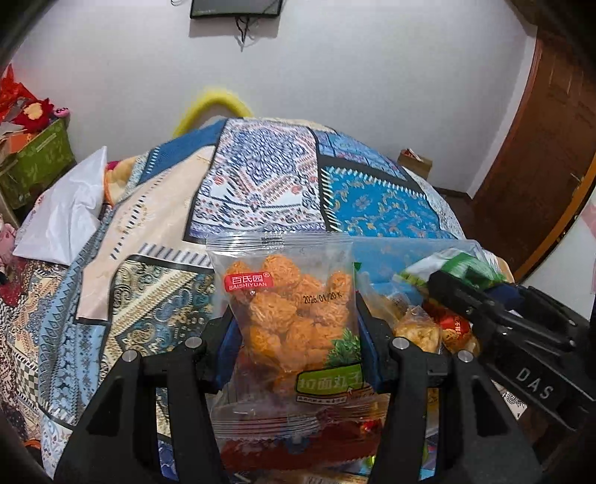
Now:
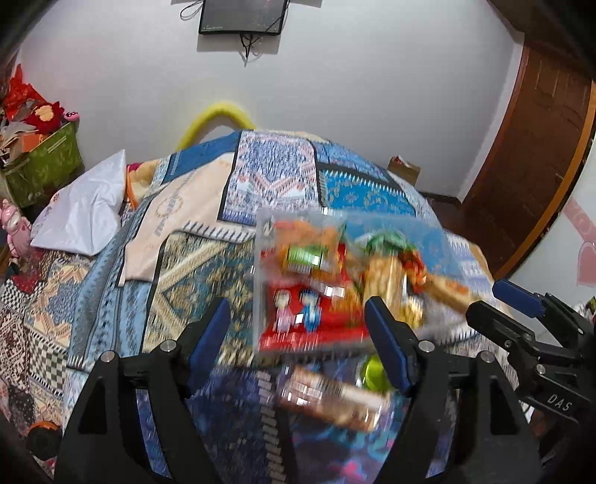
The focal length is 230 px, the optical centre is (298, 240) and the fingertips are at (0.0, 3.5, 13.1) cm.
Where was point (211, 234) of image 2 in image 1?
[174, 259]
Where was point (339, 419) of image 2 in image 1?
out of view
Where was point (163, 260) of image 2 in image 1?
[115, 295]
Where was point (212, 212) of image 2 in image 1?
[176, 228]
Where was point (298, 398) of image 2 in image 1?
out of view
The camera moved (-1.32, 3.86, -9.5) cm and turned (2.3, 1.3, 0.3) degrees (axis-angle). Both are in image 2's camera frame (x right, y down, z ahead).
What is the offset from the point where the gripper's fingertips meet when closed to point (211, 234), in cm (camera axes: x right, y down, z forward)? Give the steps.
Match in image 1: (174, 259)
Lens distortion: too large to triangulate
Estimated depth ≈ 31.4 cm
Right of the camera ≈ -12.6 cm
Down from the camera ≈ -0.9 cm
Offset = (right, down, depth) - fingertips = (-12.6, -0.9, 31.4) - (0.0, 3.5, 13.1) = (-12.6, -4.4, 18.3) cm
Between the fingers? no
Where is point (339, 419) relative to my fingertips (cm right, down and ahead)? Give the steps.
Match in image 1: out of view, so can't triangulate
Estimated depth ≈ 15.3 cm
Right of the camera ≈ 3.6 cm
Down from the camera ≈ 15.7 cm
Offset = (right, down, depth) - fingertips = (3.6, 15.7, 15.3) - (0.0, 3.5, 13.1) = (3.6, 12.2, 2.2) cm
Between the fingers? no
